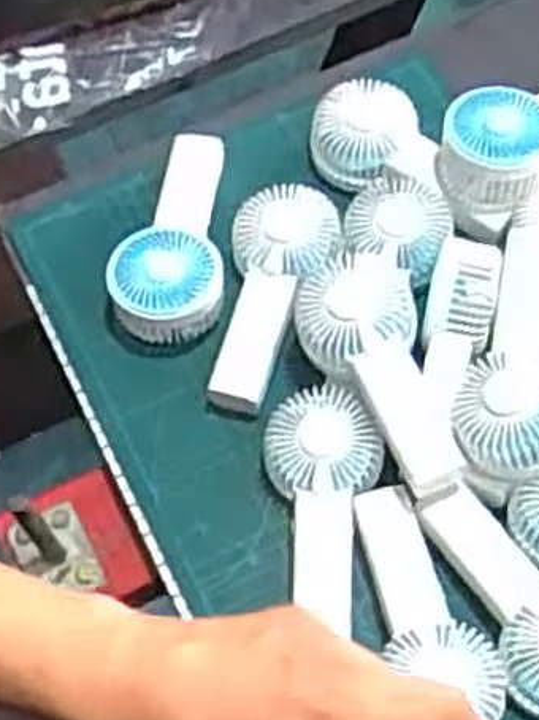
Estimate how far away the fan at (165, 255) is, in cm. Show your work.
Opposite edges: (179, 135), (177, 346)
Real span: about 12.7 cm
Apparent span = sqrt((179 - 177)^2 + (346 - 135)^2) = 211 px
Focal length: about 1100 px
Distance = focal length * real span / apparent span = 1100 * 12.7 / 211 = 66.2 cm
